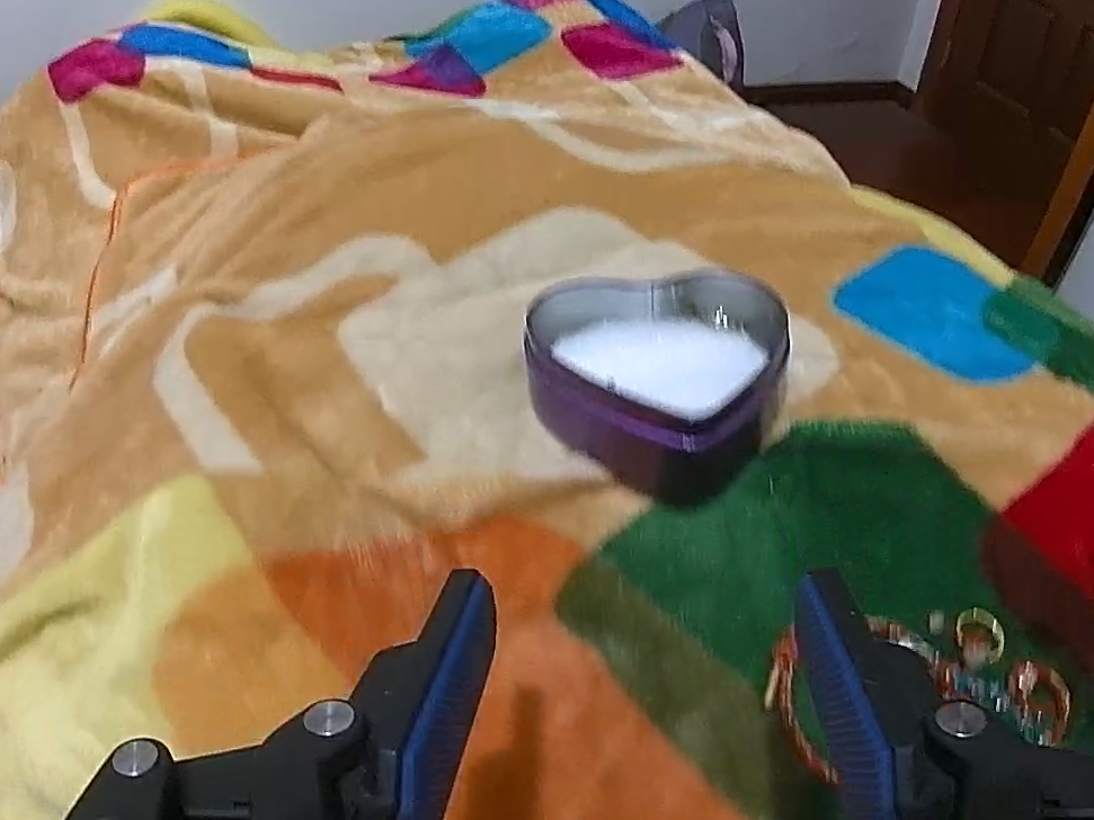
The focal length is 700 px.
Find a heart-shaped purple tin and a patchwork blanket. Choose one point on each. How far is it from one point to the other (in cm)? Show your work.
Heart-shaped purple tin: at (660, 379), depth ~ 24.4 cm
Patchwork blanket: at (241, 413), depth ~ 23.3 cm
Difference across the image ~ 16.0 cm
Depth difference = 24.4 - 23.3 = 1.1 cm
Distance = sqrt(difference across the image**2 + depth difference**2) = sqrt(16.0**2 + 1.1**2) = 16.0 cm
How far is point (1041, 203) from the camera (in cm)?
171.8
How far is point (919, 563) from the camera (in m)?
0.217
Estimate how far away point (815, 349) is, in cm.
29.6
